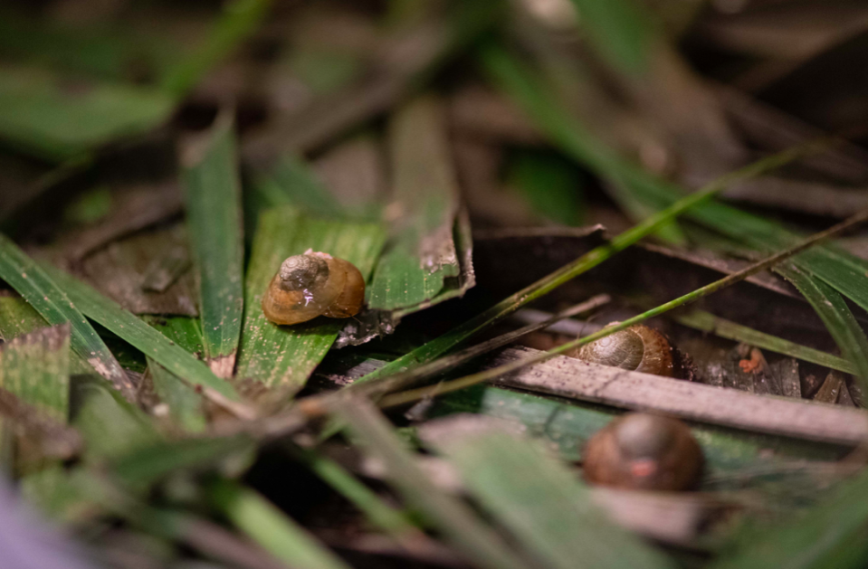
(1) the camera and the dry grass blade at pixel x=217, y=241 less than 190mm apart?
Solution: yes
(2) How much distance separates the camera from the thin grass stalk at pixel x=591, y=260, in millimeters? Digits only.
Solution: 77
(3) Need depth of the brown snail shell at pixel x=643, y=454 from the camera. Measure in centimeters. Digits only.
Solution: 6.0
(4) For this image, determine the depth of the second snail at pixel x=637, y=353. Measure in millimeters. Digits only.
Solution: 71
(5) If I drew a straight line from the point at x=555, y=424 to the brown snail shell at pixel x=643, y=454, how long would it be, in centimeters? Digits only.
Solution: 1.0
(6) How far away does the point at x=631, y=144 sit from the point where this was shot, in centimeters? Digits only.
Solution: 11.9
